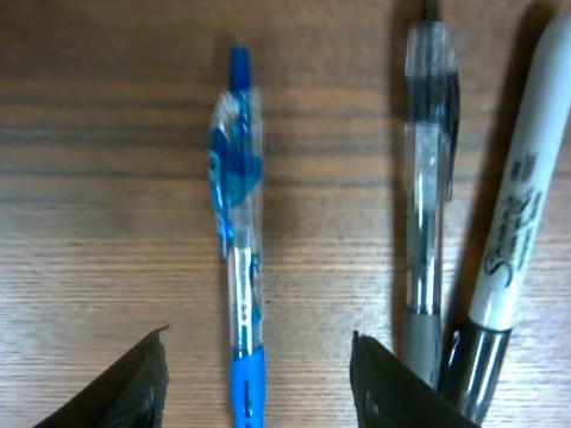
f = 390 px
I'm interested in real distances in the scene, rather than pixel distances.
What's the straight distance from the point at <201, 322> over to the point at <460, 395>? 0.089 m
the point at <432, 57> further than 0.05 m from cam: yes
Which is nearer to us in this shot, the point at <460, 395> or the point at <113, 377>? the point at <113, 377>
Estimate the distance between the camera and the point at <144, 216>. 0.117 m
